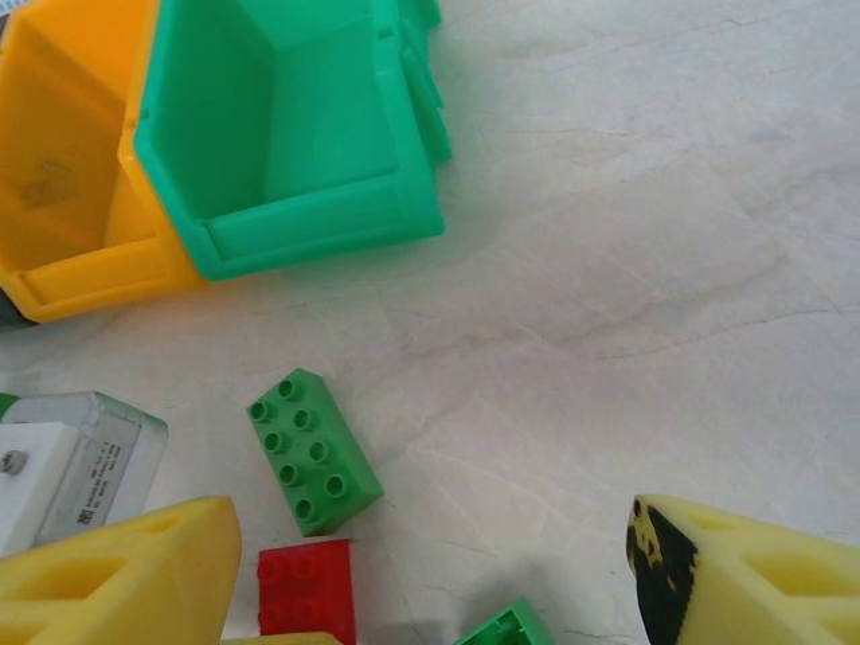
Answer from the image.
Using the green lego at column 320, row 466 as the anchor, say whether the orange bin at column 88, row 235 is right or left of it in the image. Left.
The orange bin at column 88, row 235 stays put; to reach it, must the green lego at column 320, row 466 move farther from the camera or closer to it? Farther.
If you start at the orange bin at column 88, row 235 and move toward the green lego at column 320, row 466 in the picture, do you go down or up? Down.
